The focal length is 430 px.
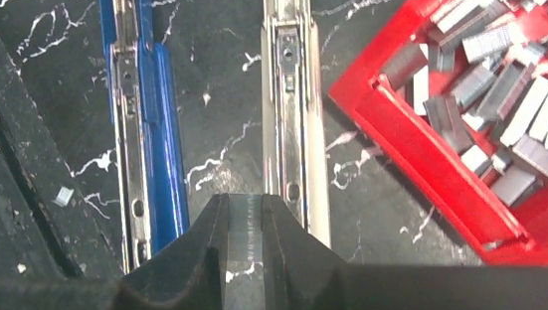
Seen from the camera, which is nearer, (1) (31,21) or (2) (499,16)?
(2) (499,16)

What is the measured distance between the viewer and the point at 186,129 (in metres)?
0.251

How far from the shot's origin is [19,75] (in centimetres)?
26.1

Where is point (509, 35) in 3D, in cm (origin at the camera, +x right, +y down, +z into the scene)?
(12.0, -6.1, 22.1)

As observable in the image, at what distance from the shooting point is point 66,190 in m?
0.271

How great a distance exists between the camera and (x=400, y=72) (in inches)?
8.79

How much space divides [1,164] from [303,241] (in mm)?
251

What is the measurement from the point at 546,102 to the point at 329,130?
4.24 inches

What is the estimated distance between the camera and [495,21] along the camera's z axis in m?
0.228

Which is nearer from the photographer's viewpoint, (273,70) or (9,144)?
(273,70)

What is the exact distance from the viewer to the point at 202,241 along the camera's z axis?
0.099m

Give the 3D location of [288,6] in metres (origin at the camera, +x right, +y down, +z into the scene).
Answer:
(0.007, -0.077, 0.219)

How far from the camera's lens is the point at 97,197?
0.258 metres

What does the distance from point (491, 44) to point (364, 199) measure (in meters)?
0.103

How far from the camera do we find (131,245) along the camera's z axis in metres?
0.227

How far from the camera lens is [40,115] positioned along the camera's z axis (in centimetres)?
26.0

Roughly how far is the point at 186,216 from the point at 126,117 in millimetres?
66

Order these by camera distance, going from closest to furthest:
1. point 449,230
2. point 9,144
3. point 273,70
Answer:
point 273,70 < point 449,230 < point 9,144

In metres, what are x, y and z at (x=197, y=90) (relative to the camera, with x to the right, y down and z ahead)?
(-0.045, -0.038, 0.250)

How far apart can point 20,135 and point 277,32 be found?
7.08 inches

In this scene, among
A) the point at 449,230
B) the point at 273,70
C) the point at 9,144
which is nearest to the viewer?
the point at 273,70

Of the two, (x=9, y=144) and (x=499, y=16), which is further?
(x=9, y=144)

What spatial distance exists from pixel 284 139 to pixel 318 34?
67mm
